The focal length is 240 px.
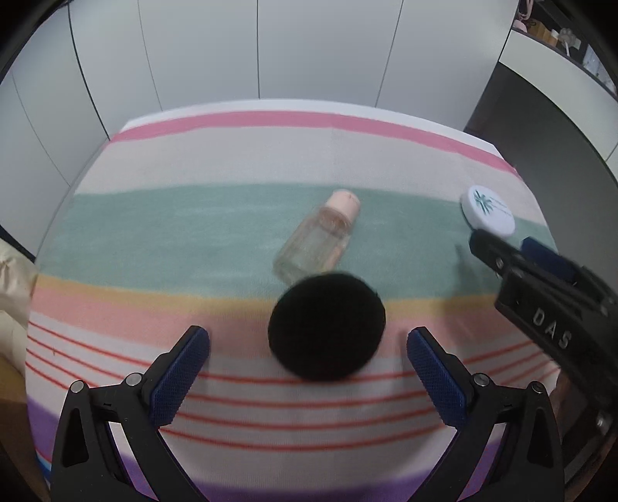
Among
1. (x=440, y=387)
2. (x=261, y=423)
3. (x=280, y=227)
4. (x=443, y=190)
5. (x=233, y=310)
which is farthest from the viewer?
(x=443, y=190)

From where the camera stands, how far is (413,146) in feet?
0.666

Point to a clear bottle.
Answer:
[313,241]

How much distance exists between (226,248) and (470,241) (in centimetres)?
15.8

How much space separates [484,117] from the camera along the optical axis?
111.3cm

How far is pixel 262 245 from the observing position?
13.9cm

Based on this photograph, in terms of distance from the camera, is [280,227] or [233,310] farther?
[280,227]

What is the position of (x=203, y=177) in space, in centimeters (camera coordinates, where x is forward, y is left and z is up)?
(16.1, 7.9, 6.4)

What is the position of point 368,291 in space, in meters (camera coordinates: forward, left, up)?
(0.098, -0.026, -0.013)

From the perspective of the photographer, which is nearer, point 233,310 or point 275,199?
point 233,310

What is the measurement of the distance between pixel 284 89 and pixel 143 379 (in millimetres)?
981

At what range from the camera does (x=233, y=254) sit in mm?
135

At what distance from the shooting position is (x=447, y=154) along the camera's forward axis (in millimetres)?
207

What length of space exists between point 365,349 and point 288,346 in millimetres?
36

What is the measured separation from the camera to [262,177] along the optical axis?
164mm

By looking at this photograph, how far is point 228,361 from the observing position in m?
0.108

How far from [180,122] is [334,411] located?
0.943 ft

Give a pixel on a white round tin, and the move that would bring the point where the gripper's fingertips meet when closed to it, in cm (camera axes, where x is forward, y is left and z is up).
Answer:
[489, 211], offset (2.4, -15.4, 7.7)

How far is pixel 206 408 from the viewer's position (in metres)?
0.095
